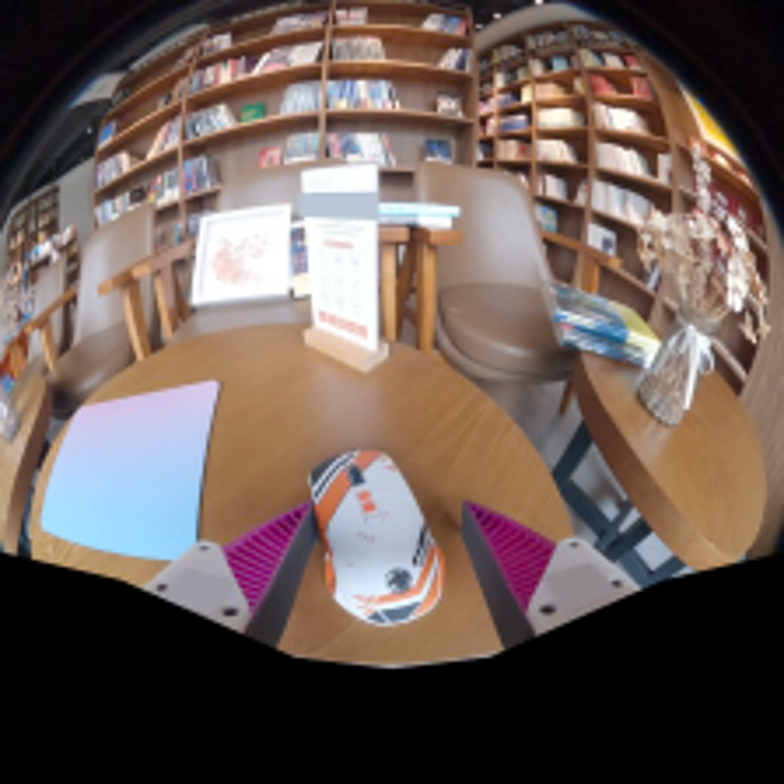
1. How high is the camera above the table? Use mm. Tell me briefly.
The camera is 194 millimeters above the table.
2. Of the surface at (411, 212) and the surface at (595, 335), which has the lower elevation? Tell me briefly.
The one that's lower is the surface at (595, 335).
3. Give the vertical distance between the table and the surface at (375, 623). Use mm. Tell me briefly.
The surface at (375, 623) is 0 millimeters above the table.
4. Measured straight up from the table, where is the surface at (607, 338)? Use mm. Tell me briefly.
Measured up from the table, the surface at (607, 338) is at 27 millimeters.
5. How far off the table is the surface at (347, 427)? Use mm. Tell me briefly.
The surface at (347, 427) is 0 millimeters above the table.
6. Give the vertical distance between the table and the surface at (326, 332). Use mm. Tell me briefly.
Relative to the table, the height of the surface at (326, 332) is 18 millimeters.
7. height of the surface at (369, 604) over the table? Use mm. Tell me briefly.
The surface at (369, 604) is 23 millimeters above the table.
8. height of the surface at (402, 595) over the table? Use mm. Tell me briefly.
Relative to the table, the height of the surface at (402, 595) is 29 millimeters.
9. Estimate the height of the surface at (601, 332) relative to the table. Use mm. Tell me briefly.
Relative to the table, the height of the surface at (601, 332) is 33 millimeters.
